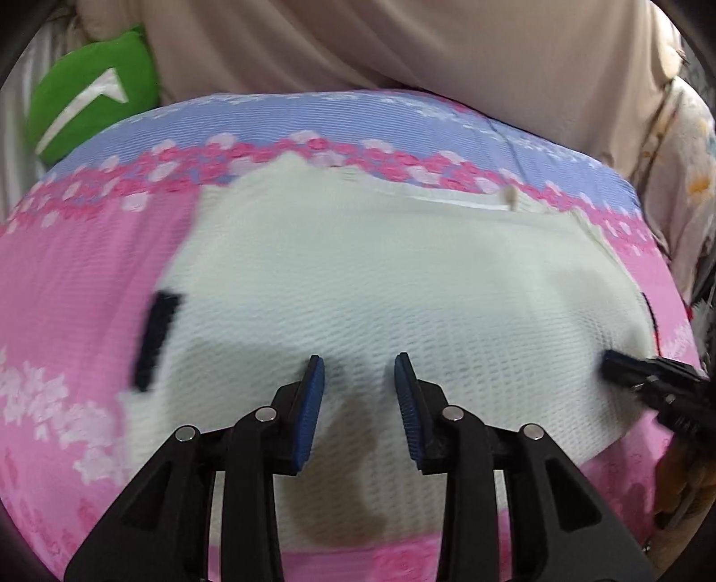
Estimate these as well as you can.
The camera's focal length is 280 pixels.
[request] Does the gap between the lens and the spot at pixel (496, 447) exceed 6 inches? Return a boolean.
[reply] False
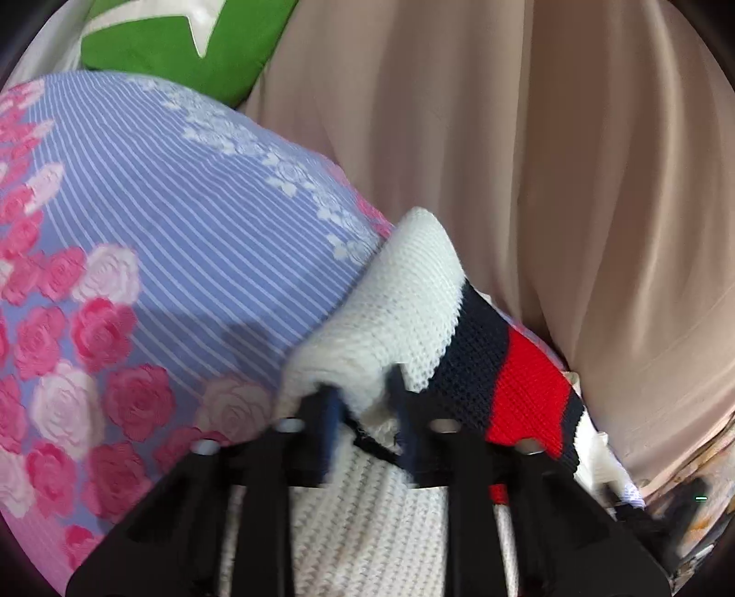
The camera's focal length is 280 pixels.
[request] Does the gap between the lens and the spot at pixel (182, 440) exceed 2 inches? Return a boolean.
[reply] True
